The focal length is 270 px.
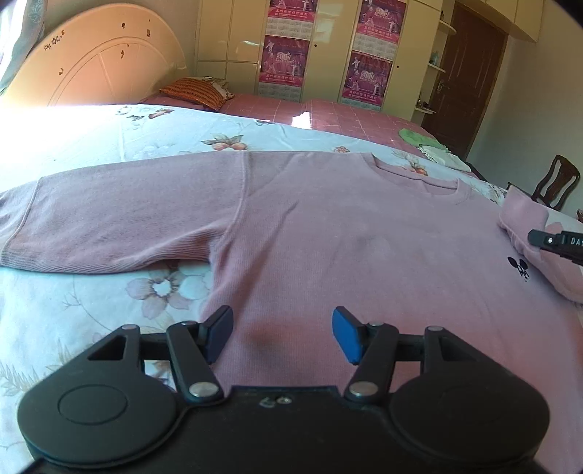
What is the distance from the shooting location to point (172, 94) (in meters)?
1.265

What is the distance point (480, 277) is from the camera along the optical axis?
0.238 m

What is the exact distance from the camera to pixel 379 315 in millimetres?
190

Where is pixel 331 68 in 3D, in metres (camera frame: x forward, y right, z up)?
(1.904, 0.384, 1.515)

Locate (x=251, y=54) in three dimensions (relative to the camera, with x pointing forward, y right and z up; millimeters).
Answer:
(1822, -284, 1599)

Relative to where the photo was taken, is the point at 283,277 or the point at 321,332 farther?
the point at 283,277

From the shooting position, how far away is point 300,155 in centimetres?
34.9

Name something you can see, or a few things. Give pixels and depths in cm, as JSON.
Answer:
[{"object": "floral white bedsheet", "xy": [110, 138], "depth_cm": 32.3}]

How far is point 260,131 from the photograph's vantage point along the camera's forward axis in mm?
398

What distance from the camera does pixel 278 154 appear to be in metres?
0.342

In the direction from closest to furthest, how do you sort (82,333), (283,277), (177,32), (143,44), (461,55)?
(82,333), (283,277), (143,44), (177,32), (461,55)

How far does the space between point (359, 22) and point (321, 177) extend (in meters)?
2.239

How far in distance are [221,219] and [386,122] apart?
1674 millimetres

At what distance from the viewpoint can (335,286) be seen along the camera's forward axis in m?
0.203

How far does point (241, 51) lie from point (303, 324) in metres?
2.362

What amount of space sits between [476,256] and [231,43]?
2345mm

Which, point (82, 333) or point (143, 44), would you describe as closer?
point (82, 333)

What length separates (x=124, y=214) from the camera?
0.223 metres
